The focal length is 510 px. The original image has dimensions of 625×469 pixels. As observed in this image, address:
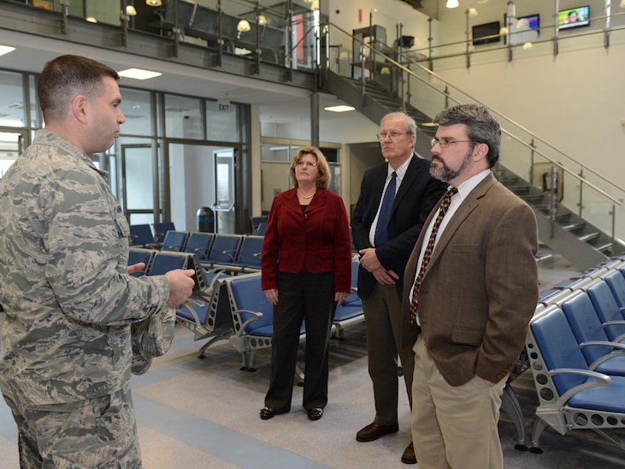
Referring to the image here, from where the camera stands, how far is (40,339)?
1.37 m

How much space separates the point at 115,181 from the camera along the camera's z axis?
34.4 feet

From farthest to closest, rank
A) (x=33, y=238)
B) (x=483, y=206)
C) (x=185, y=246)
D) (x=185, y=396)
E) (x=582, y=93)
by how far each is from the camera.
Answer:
(x=582, y=93)
(x=185, y=246)
(x=185, y=396)
(x=483, y=206)
(x=33, y=238)

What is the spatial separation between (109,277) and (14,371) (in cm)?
42

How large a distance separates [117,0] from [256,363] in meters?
6.16

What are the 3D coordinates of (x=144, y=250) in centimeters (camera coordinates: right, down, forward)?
(-202, 19, 615)

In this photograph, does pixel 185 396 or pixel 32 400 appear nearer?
pixel 32 400

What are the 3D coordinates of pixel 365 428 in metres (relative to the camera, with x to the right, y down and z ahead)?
(0.32, 1.16, 3.08)

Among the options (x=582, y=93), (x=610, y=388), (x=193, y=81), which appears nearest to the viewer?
(x=610, y=388)

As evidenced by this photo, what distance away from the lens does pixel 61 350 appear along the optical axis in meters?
1.37

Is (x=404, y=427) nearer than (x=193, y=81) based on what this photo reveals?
Yes

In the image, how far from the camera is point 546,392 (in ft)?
8.62

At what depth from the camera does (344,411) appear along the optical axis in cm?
351

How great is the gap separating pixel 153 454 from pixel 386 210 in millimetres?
1929

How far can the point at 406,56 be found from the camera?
12.2 metres

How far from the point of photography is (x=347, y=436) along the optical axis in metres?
3.12

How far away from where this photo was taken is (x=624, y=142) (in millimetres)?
10960

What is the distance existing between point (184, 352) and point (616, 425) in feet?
12.0

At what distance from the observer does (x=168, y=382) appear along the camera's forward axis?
411 centimetres

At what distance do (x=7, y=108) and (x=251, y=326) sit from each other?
7.09m

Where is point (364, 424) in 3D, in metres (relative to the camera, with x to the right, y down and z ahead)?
(0.33, 1.22, 3.29)

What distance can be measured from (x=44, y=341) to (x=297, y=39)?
1029 centimetres

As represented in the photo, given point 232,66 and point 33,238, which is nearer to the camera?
point 33,238
